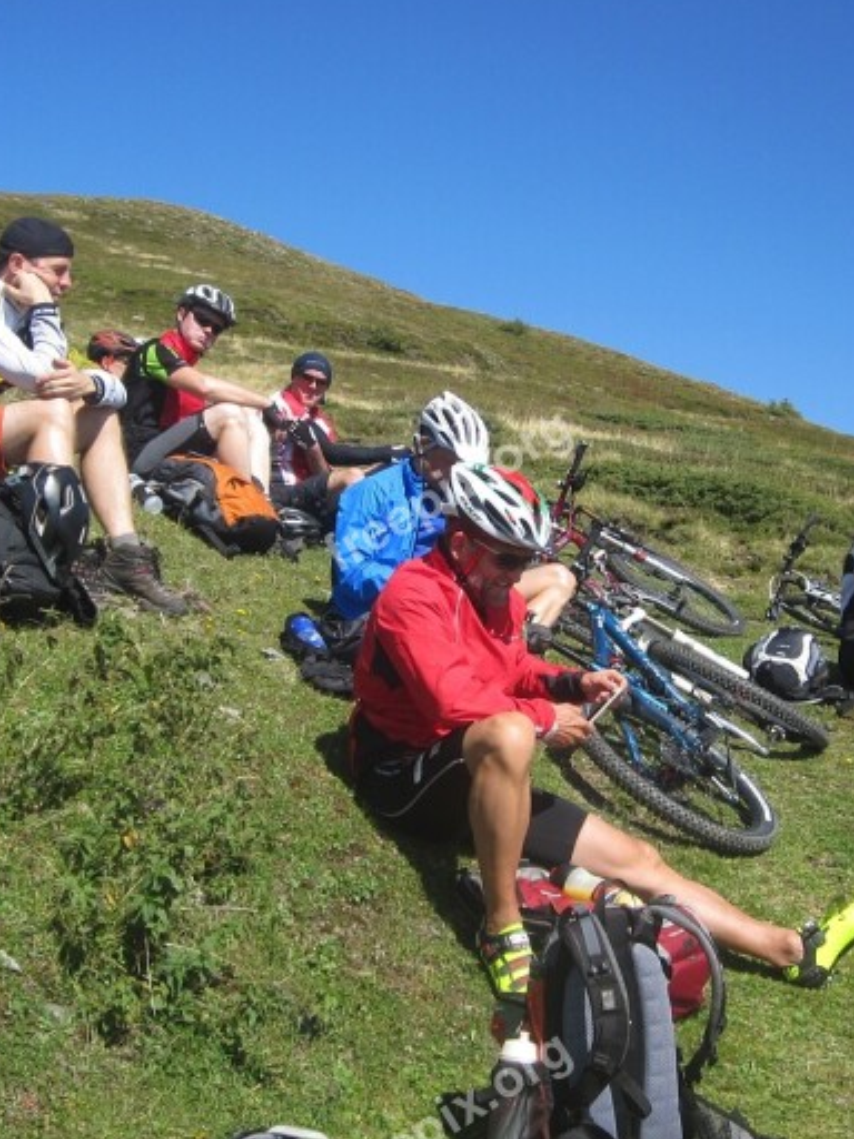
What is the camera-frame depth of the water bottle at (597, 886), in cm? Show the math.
Edges: (567, 872), (640, 907)
Actual size parallel to the image plane ≈ 36.3 cm
Apparent size = sqrt((640 - 567)^2 + (907 - 872)^2) = 81 px
Focal length ≈ 1310 px
Depth = focal length * actual size / apparent size = 1310 * 36.3 / 81 = 587.1 cm
